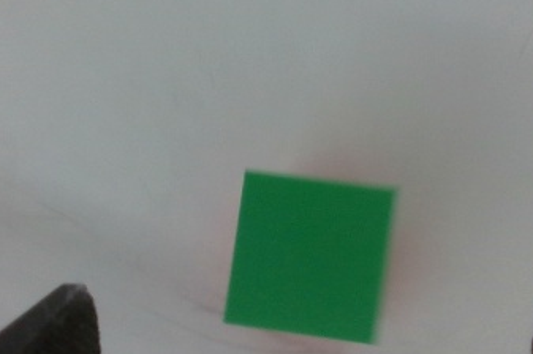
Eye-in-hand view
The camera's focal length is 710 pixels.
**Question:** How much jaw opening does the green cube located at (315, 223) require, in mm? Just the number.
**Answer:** 48

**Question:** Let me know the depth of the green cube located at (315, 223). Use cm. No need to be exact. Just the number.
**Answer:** 23

